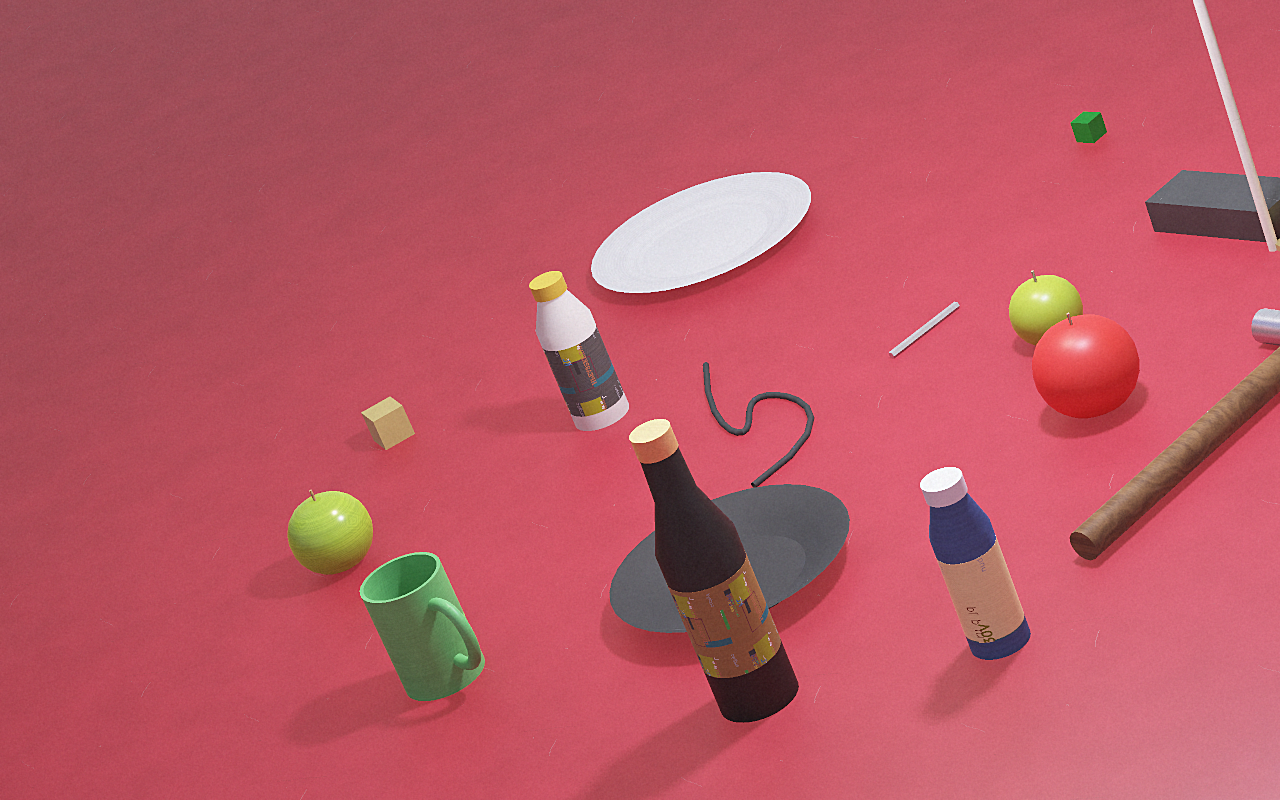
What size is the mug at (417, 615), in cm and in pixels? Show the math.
Actual size ~ 11.4 cm
Opposite edges: (391, 560), (454, 692)
Size in the image = sqrt((454 - 391)**2 + (692 - 560)**2) = 146 px
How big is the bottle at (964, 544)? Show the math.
Actual size ~ 14.5 cm
Opposite edges: (937, 470), (1006, 656)
Size in the image = sqrt((1006 - 937)**2 + (656 - 470)**2) = 198 px
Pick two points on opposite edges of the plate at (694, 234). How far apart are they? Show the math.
Actual size ~ 21.7 cm
Opposite edges: (592, 273), (809, 191)
Size in the image = sqrt((809 - 592)**2 + (273 - 191)**2) = 232 px
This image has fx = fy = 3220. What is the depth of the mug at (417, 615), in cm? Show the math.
Distance from the camera = focal length * actual size / size in the image = 3220 * 11.4 / 146 = 251.4 cm
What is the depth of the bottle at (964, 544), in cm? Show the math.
Distance from the camera = focal length * actual size / size in the image = 3220 * 14.5 / 198 = 235.8 cm
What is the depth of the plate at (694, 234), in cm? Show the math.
Distance from the camera = focal length * actual size / size in the image = 3220 * 21.7 / 232 = 301.2 cm
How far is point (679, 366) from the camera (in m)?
2.84
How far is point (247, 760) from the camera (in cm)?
250.9
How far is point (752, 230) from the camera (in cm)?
302.3
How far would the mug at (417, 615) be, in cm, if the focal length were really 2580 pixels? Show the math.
Distance from the camera = focal length * actual size / size in the image = 2580 * 11.4 / 146 = 201.5 cm
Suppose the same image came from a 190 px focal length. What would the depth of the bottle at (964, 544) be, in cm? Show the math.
Distance from the camera = focal length * actual size / size in the image = 190 * 14.5 / 198 = 13.9 cm
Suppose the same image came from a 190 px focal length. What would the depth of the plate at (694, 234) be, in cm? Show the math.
Distance from the camera = focal length * actual size / size in the image = 190 * 21.7 / 232 = 17.8 cm
